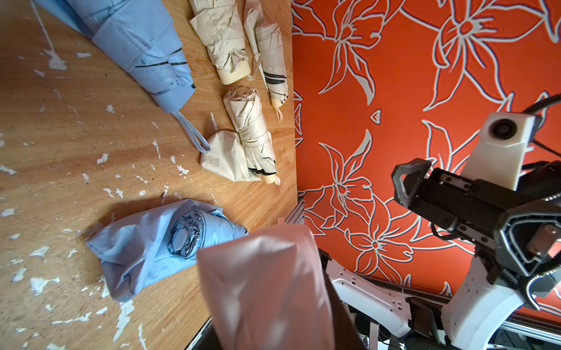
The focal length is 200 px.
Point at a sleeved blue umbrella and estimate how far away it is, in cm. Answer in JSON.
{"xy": [129, 27], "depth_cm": 16.1}
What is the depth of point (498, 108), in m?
0.515
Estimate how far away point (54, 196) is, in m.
0.156
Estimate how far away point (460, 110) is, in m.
0.547
